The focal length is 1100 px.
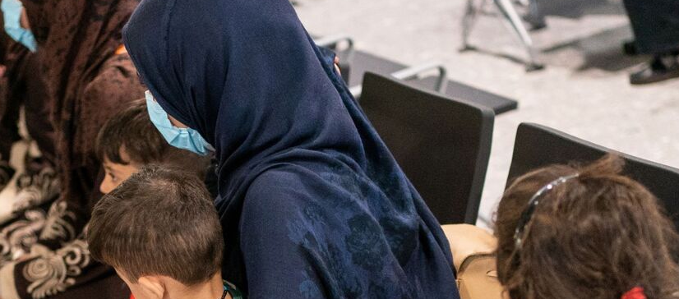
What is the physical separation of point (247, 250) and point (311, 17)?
4460 millimetres

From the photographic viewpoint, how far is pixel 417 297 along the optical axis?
5.01 feet

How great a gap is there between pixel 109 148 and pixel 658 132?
2.19m

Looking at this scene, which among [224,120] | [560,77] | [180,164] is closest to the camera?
[224,120]

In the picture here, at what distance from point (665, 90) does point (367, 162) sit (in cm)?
272

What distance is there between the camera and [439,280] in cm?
159

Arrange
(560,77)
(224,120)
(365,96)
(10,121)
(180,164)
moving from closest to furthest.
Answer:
(224,120) → (180,164) → (365,96) → (10,121) → (560,77)

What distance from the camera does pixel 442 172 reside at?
2.16 m

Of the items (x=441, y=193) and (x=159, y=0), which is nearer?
(x=159, y=0)

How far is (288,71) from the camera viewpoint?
5.01 ft

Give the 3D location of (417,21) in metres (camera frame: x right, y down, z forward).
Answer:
(0.37, -0.61, 5.42)

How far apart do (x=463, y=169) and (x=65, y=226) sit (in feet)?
3.50

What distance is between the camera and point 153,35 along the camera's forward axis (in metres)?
1.60

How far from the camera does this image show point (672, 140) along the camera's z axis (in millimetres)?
3605

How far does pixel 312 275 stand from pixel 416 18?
13.7 ft

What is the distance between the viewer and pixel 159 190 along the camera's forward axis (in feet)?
4.77

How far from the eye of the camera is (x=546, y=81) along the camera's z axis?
4.40 metres

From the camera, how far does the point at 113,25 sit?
8.43 feet

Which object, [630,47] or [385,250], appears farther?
[630,47]

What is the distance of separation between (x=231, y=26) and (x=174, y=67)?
128 mm

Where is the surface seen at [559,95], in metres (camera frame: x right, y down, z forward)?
(0.81, -0.20, 4.22)

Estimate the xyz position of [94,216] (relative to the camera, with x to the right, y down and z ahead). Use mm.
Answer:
(-341, 93, 1502)
